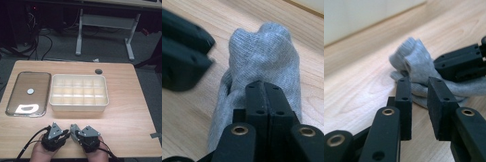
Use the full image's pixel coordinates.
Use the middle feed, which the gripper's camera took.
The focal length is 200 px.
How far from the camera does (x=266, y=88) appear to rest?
86mm

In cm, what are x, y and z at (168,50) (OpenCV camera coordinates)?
(-3.1, -1.2, 8.4)

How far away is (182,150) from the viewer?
11.4 centimetres

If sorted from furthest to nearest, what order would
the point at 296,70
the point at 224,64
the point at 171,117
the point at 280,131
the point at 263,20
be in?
the point at 263,20 > the point at 224,64 > the point at 171,117 > the point at 296,70 > the point at 280,131

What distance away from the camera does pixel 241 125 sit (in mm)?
68

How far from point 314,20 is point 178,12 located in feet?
0.41

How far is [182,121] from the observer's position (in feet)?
0.41

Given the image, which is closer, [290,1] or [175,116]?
[175,116]

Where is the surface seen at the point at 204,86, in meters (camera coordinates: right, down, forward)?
(-0.027, 0.004, 0.140)

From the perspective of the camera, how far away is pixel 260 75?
0.09 metres

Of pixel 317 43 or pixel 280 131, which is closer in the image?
pixel 280 131

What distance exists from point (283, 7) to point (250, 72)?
0.13 metres

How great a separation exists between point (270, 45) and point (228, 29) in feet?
0.32

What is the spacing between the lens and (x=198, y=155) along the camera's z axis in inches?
4.42

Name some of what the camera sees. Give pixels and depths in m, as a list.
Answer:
- sock (266, 46): 0.086 m

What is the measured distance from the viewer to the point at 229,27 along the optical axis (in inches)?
6.96

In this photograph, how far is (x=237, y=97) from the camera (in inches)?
3.48

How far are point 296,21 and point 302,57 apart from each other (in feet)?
0.14
